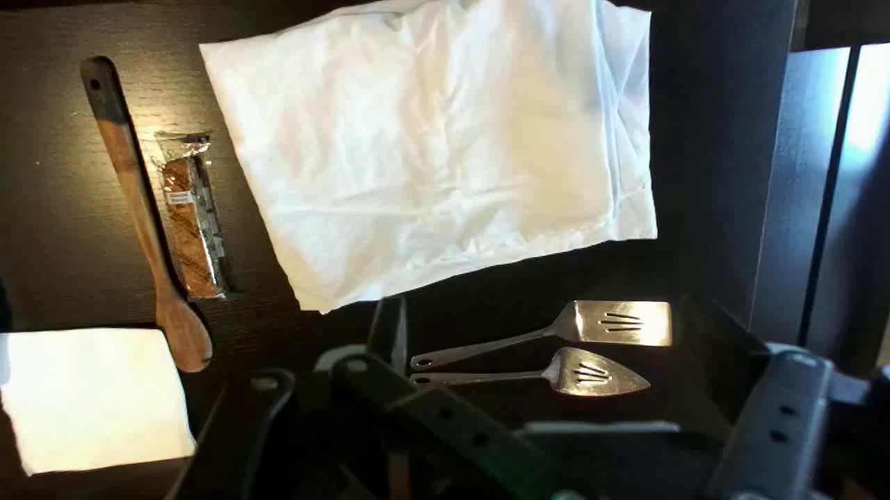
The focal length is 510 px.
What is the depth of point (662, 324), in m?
0.581
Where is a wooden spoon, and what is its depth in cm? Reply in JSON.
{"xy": [142, 202], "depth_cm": 45.9}
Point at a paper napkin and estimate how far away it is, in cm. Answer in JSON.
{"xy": [91, 398], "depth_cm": 52.1}
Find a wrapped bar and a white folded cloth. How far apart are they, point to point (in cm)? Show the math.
Wrapped bar: pixel (189, 221), depth: about 45.9 cm
White folded cloth: pixel (446, 146), depth: about 47.9 cm
Offset across the image: about 24.1 cm
Depth offset = 47.9 - 45.9 = 2.0 cm
Distance = sqrt(offset across the image^2 + depth offset^2) = sqrt(24.1^2 + 2.0^2) = 24.2 cm
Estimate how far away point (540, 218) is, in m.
0.508
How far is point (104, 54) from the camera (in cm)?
42.0
